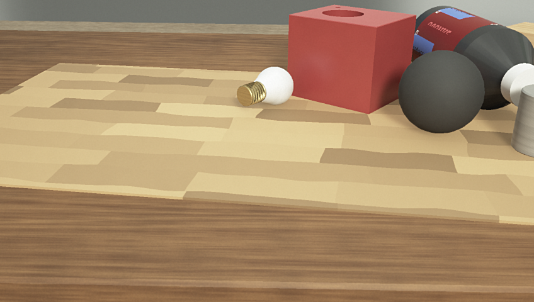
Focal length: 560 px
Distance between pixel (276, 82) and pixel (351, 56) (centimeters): 6.1 cm
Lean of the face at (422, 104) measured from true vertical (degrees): 2°
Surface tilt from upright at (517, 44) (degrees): 55°
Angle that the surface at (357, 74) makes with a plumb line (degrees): 0°
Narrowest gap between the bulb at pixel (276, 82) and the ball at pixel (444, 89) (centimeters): 8.6 cm
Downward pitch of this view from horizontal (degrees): 23°
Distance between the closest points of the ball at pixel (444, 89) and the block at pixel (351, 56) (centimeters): 2.6 cm
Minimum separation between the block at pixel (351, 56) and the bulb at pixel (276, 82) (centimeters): 1.3 cm
